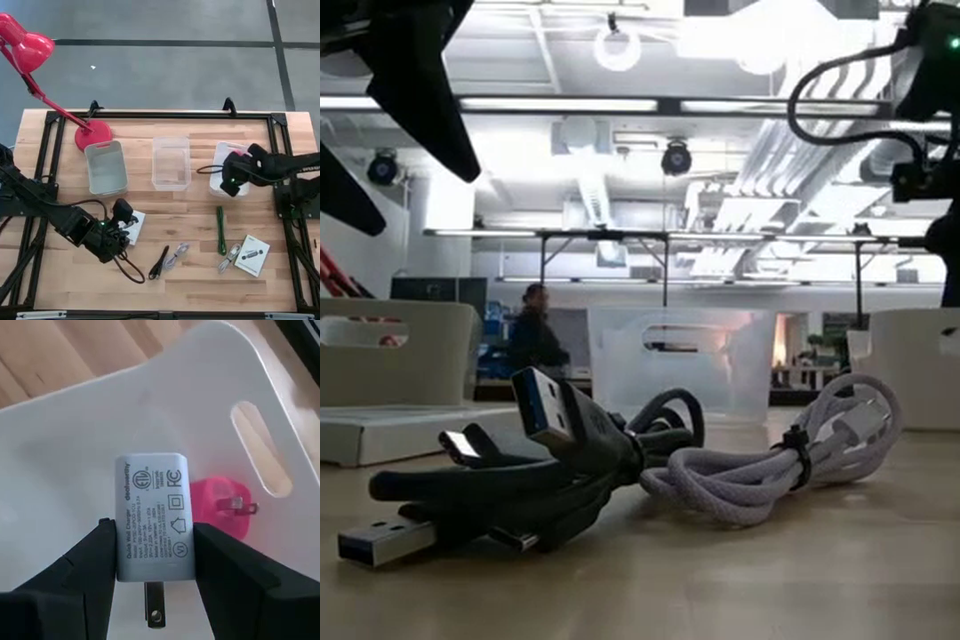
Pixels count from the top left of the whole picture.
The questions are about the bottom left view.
Report the horizontal and vertical correction that brings the gripper in line with the small white charger plug located at column 153, row 512. Round it. Tell me briefly.
Adjust 0cm to the left and 1cm up.
